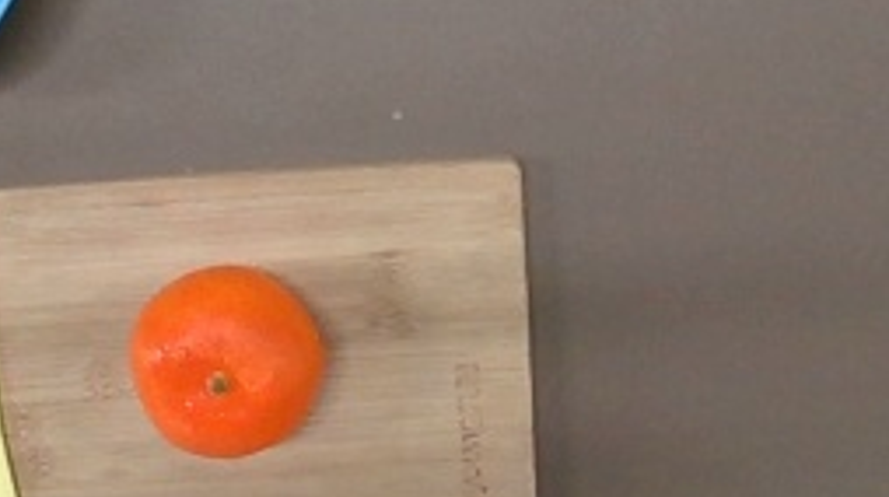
breadth of the orange located at <229, 348>: 7.1 centimetres.
